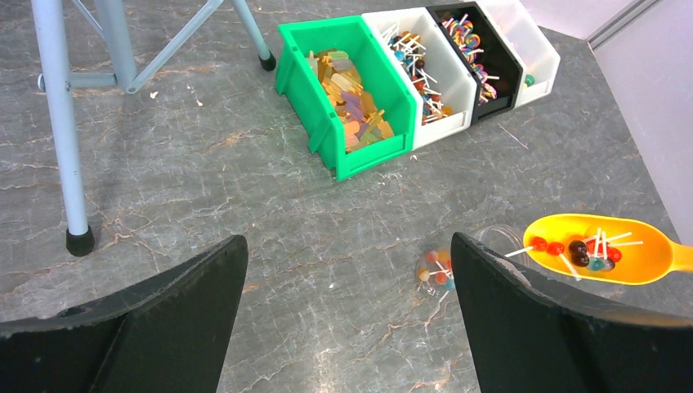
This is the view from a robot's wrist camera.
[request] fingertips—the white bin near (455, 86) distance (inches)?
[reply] Looks like 16.9 in.
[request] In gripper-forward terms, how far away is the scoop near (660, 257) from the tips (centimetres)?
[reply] The scoop near (660, 257) is 7.4 cm ahead.
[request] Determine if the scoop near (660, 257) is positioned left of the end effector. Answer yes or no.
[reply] no
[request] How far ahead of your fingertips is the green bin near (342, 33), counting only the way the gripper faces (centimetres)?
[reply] Around 36.2 cm to go.
